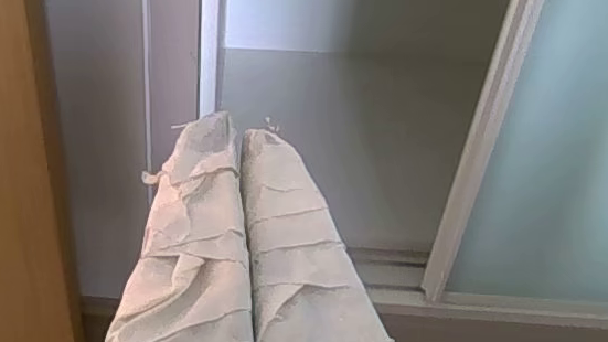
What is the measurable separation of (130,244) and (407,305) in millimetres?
347

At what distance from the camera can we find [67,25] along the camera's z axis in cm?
58.0

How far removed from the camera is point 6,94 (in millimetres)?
477

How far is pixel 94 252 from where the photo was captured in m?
0.77

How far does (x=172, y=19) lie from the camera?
0.60 m

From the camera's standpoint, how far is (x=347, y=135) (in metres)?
1.14

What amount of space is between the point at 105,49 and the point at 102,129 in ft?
0.31

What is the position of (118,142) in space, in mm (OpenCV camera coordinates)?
(-181, -27, 678)

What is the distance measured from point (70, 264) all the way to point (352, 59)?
776 mm

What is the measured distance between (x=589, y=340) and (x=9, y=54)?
781 mm

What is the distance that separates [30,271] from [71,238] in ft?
0.15

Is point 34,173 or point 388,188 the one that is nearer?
point 34,173

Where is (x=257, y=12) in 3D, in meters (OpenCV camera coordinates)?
(-0.083, -0.269, 1.226)

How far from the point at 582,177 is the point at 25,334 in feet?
1.88

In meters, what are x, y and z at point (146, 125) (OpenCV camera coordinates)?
(-0.150, -0.043, 0.663)

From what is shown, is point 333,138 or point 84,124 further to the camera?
point 333,138

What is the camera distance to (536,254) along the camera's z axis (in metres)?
0.84

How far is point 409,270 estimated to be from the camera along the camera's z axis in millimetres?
944

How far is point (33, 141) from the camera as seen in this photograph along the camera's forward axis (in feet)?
1.66

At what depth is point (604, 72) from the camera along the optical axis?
68.8cm
